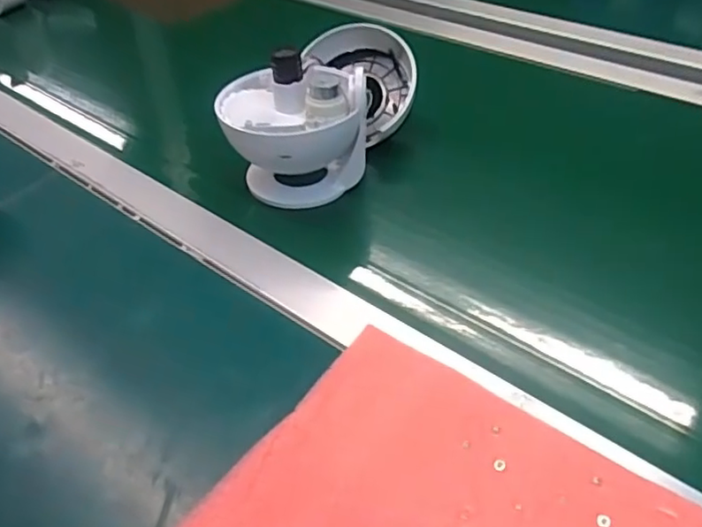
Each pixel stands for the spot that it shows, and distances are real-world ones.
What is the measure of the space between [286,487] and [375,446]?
5.0 cm

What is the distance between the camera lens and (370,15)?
33.33 inches

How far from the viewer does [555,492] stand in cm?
30.5

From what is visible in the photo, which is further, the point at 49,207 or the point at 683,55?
the point at 683,55

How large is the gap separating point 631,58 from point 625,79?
6.4cm

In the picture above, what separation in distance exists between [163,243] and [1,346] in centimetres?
13.1

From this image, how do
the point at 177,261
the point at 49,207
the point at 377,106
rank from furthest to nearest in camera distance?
the point at 377,106 > the point at 49,207 > the point at 177,261

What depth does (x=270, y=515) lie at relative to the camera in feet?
1.00

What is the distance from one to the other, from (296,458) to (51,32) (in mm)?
907

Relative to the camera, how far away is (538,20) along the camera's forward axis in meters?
0.84

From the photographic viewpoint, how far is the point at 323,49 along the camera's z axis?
58.9cm

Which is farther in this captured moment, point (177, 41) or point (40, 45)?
point (177, 41)

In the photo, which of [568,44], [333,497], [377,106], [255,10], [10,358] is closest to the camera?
[333,497]

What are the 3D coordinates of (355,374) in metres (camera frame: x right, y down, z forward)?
(0.003, 0.064, 0.359)

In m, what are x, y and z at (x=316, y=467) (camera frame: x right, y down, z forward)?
(-0.018, 0.106, 0.321)

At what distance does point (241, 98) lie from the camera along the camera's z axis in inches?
20.06

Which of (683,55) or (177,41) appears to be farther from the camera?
(177,41)

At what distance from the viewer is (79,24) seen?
1.00 meters

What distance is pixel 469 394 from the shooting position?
0.35 metres

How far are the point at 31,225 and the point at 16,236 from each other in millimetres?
15

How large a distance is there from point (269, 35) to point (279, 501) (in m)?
1.27

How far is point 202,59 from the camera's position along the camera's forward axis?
4.741ft

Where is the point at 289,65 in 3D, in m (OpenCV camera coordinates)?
(-0.047, -0.152, 0.476)
